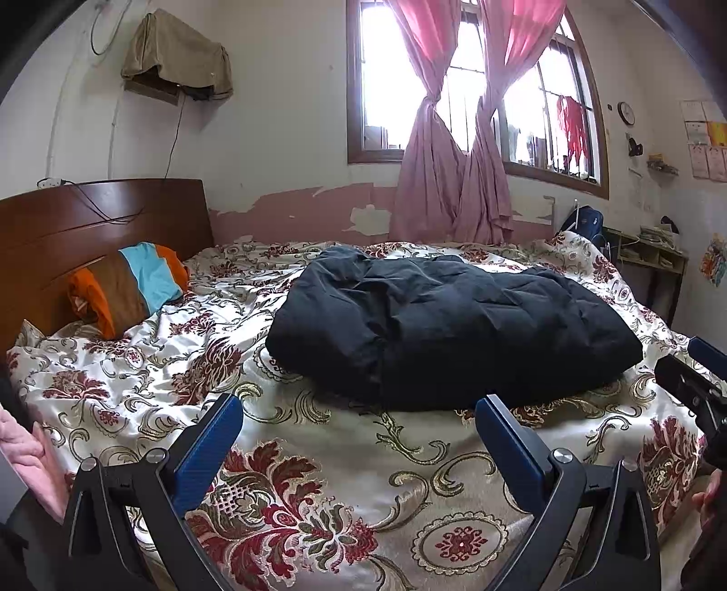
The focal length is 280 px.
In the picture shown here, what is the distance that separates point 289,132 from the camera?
1.289m

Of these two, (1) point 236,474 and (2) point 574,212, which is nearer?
(1) point 236,474

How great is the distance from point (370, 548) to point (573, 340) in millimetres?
322

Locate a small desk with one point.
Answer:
[650, 255]

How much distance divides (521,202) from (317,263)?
1.487m

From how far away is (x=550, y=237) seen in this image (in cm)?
138.3

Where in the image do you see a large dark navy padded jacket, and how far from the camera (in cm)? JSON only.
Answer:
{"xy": [445, 328], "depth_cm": 29.4}

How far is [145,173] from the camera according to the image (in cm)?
89.3

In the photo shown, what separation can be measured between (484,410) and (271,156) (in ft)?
5.426

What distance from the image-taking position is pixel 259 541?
155 millimetres

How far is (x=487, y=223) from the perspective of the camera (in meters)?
1.339

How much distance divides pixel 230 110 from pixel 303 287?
1654 millimetres

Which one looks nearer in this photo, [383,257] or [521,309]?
[521,309]

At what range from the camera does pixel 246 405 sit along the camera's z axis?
0.292 m

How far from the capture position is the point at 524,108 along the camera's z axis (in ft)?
3.755

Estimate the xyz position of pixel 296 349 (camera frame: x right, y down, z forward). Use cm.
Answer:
(-6.1, 3.3, 27.0)

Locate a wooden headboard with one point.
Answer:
(91, 218)

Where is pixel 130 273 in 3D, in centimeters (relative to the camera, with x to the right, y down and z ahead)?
(-74.3, -13.8, 67.9)

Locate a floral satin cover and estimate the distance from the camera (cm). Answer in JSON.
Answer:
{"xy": [318, 478], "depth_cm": 23.4}

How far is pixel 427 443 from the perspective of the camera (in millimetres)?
270

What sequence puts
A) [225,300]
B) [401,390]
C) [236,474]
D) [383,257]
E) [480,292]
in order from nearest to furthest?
[236,474] < [401,390] < [480,292] < [225,300] < [383,257]
